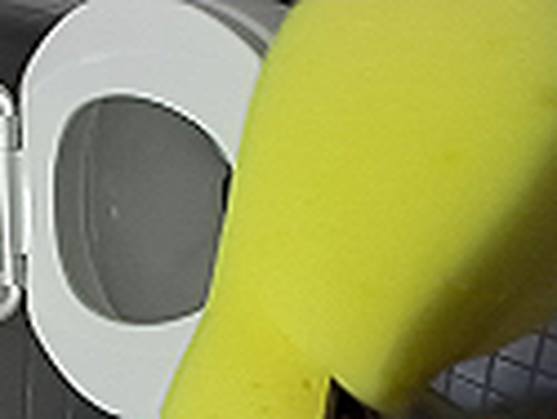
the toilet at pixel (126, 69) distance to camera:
350 millimetres
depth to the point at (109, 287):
482 millimetres
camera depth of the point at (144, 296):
485 millimetres
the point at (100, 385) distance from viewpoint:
382 millimetres
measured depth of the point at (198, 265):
503 millimetres
